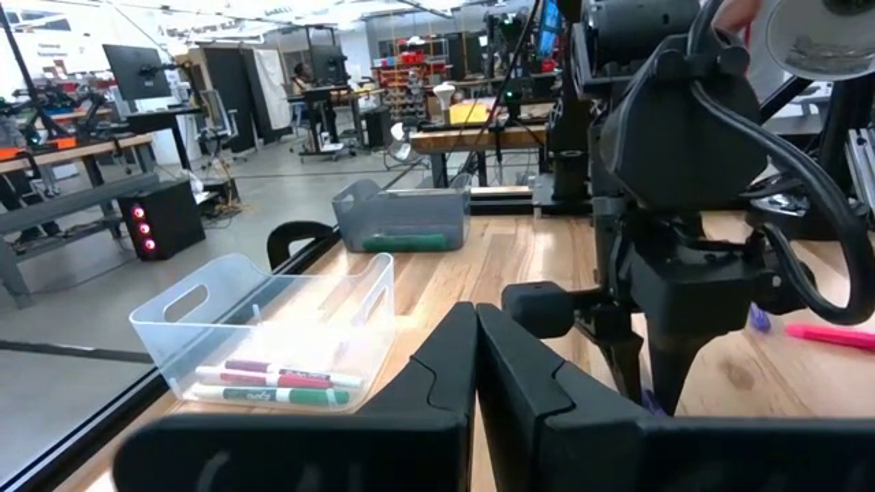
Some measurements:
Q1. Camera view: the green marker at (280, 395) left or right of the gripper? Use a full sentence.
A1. Relative to the end effector, the green marker at (280, 395) falls on the left.

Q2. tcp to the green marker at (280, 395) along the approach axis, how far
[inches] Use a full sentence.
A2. The green marker at (280, 395) lies ahead of the gripper tips, along the gripper axis, by 7.7 in.

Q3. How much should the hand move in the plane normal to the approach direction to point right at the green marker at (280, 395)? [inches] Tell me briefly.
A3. Move 5.5 in left and 6.9 in down.

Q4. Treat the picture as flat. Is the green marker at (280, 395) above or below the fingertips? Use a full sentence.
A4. The green marker at (280, 395) appears below the fingertips in the picture.

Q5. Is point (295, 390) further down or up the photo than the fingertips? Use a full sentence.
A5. In the photo, point (295, 390) appears further down.

